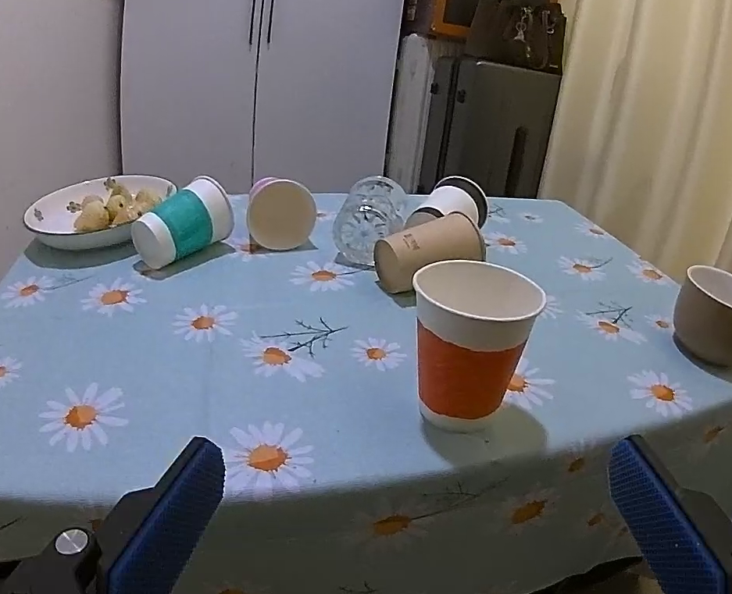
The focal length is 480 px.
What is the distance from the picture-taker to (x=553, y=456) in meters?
0.281

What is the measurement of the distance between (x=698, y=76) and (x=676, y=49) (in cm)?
12.3

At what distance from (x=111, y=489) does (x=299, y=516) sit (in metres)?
0.109

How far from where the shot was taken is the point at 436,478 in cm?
26.2

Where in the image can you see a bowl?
(62, 231)

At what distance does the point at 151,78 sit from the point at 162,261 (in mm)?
1366

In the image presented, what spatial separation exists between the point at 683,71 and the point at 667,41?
0.308ft

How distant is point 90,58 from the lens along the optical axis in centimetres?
115.9

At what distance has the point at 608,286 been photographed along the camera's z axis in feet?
1.630

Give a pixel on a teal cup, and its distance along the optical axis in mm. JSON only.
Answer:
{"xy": [180, 229], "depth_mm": 438}

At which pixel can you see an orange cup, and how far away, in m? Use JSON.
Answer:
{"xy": [474, 347], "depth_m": 0.254}

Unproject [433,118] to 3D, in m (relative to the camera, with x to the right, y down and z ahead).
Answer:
(0.208, -0.574, 1.463)

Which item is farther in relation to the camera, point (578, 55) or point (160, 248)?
point (578, 55)

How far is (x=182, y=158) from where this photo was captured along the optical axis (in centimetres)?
162.3

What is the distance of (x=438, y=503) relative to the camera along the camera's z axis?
0.272 metres

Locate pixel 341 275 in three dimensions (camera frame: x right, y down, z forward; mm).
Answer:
(-23, -20, 465)

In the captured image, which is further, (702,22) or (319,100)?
(319,100)

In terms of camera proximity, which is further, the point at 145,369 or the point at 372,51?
the point at 372,51

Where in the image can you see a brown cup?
(430, 250)

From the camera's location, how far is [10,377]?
290 millimetres

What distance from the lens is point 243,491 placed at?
240 mm
